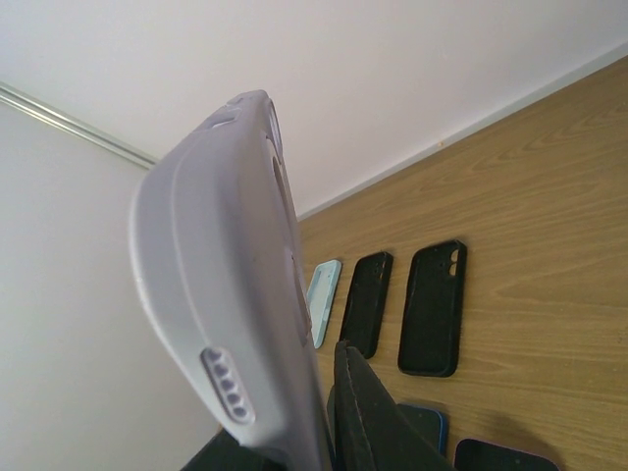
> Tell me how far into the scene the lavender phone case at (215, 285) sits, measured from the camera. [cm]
5.2
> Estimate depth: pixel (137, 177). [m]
0.900
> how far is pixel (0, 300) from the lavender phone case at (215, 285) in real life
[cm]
90.1
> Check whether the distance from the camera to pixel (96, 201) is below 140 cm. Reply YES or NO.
YES.
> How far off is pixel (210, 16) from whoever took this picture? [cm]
49.2
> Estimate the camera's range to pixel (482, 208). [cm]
43.4
